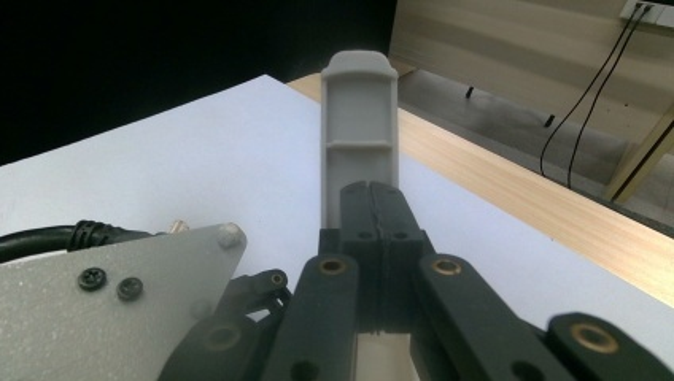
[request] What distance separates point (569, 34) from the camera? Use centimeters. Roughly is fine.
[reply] 108 centimeters
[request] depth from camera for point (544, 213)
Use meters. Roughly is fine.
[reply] 0.33 meters
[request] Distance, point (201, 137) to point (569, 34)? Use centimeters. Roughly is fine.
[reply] 121 centimeters
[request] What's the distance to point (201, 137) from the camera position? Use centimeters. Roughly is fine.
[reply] 37 centimeters
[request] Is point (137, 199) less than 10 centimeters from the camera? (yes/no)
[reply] No
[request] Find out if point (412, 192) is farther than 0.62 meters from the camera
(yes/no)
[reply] No
